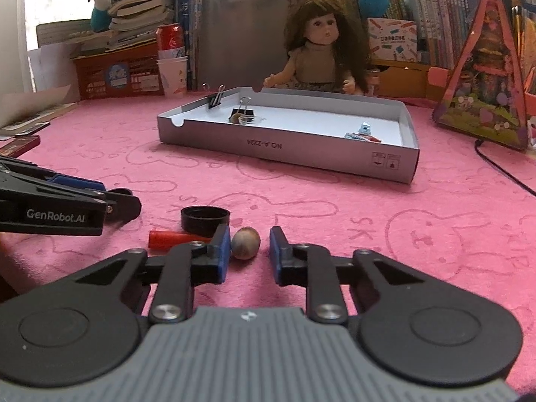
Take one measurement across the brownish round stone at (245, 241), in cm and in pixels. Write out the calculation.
True size ~ 2.0 cm
Edges: (245, 226), (245, 261)
Apparent size = 261 - 226 = 35 px
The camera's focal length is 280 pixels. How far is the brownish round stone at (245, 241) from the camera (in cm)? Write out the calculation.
Distance = focal length * true size / apparent size = 280 * 2.0 / 35 = 16.0 cm
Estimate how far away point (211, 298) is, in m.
0.137
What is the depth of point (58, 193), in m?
0.118
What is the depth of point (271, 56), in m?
0.620
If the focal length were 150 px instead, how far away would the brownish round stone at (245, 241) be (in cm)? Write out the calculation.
Distance = focal length * true size / apparent size = 150 * 2.0 / 35 = 8.6 cm
